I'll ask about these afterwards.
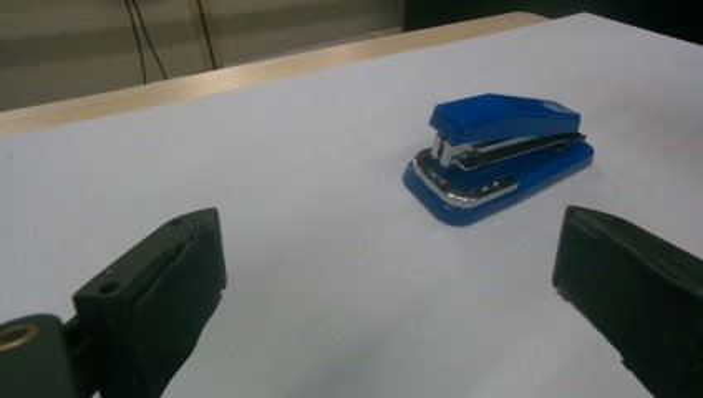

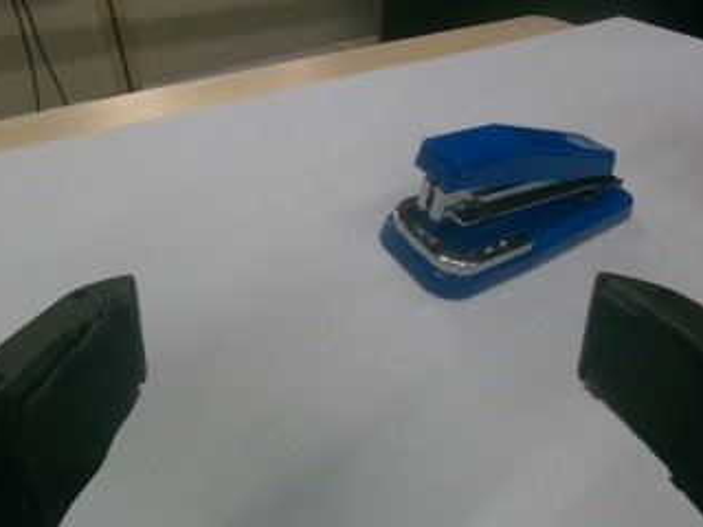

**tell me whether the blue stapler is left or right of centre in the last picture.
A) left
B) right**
B

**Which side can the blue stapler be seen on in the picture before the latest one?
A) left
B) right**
B

